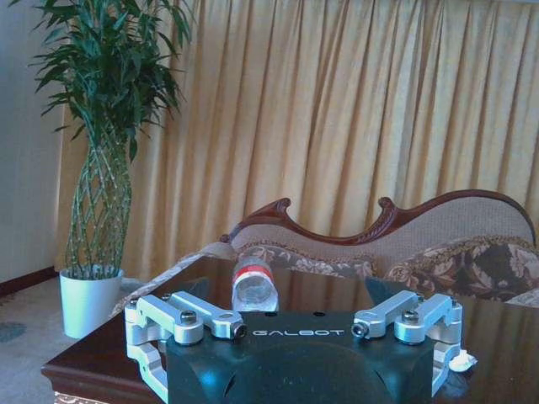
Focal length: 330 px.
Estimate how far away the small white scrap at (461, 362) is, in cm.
40.2
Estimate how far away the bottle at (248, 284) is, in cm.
44.3
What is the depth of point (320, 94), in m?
2.34
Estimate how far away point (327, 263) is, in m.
1.67
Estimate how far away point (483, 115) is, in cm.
226.8
